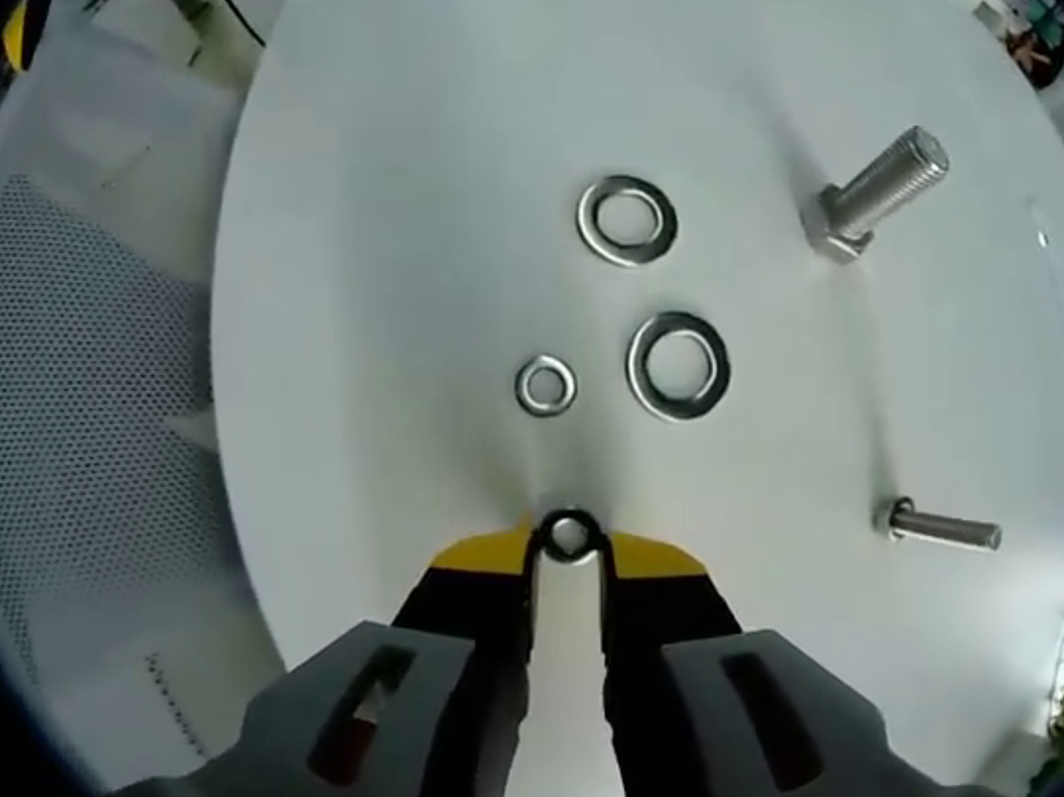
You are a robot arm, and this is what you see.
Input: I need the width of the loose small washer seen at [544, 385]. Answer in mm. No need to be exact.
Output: 19 millimetres
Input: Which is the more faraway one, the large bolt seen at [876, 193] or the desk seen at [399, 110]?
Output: The desk
